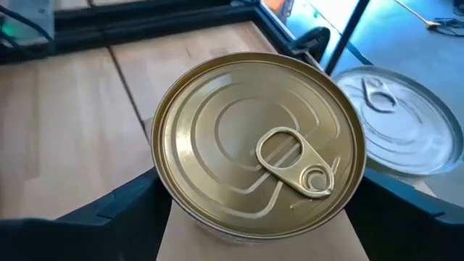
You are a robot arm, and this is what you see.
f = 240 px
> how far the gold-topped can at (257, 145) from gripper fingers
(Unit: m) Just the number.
0.027
